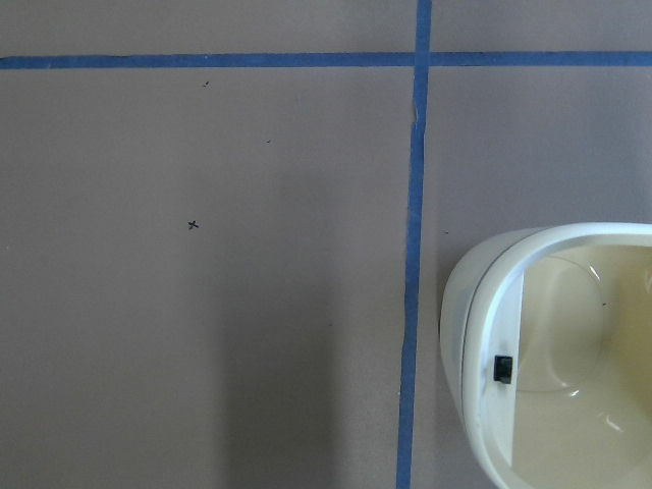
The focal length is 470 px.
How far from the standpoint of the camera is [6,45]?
1.230 feet

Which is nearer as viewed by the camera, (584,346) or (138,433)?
(584,346)

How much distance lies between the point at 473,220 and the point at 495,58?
0.381 ft

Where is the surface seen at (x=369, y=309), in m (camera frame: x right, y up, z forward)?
(0.031, -0.049, 0.349)

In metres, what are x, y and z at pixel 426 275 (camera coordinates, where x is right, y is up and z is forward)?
(0.072, -0.024, 0.344)

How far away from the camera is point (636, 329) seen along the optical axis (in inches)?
12.26

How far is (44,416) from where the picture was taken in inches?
14.91

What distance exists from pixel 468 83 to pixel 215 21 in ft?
0.635

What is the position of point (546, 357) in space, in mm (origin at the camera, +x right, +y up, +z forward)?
(154, -80, 331)

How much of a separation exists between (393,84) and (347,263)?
135mm

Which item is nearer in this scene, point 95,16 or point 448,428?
point 448,428

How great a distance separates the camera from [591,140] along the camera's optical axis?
0.329 m

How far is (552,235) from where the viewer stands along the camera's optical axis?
0.202m

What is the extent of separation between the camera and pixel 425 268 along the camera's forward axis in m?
0.344

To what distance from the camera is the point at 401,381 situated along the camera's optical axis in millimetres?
347

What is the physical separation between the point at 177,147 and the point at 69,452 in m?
0.260

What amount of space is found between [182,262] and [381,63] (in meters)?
0.211

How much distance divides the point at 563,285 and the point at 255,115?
0.835ft

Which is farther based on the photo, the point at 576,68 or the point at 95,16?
the point at 95,16

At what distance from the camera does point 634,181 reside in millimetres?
327

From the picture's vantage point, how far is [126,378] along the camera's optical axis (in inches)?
14.58
